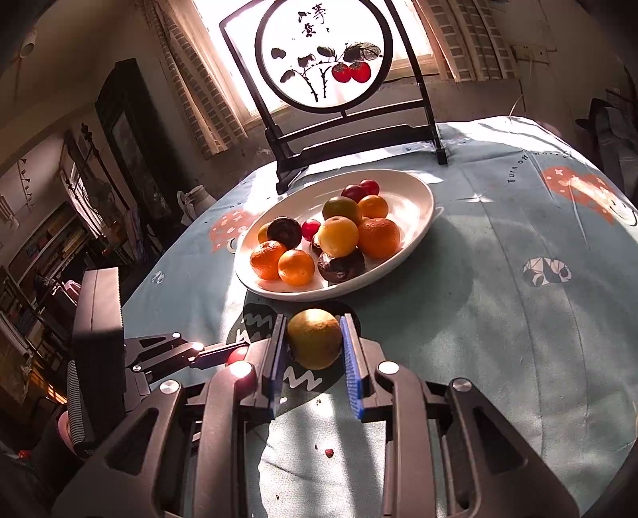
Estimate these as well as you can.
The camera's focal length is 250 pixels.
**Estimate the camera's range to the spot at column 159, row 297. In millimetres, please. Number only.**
378

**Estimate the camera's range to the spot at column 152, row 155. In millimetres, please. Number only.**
1259

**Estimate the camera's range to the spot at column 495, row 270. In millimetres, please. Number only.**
174

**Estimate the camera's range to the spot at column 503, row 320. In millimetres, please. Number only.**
140

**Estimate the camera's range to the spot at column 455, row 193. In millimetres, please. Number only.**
283

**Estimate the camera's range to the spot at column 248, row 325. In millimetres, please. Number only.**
247

